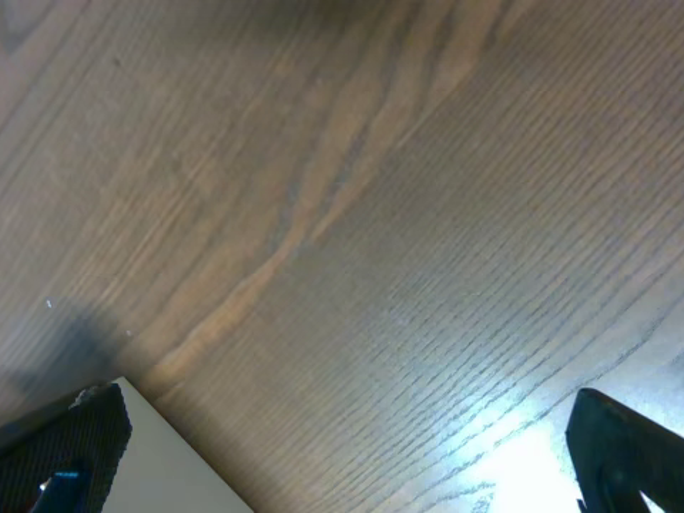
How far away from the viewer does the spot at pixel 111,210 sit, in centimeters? Roughly 32 centimeters.
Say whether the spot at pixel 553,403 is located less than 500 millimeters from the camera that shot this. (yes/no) Yes.
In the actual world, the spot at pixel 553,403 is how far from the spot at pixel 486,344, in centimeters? Roughly 5 centimeters.
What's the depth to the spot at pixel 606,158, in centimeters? Roughly 23 centimeters.
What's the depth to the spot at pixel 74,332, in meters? Roughly 0.34 meters.
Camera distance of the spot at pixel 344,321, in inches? Roughly 11 inches.
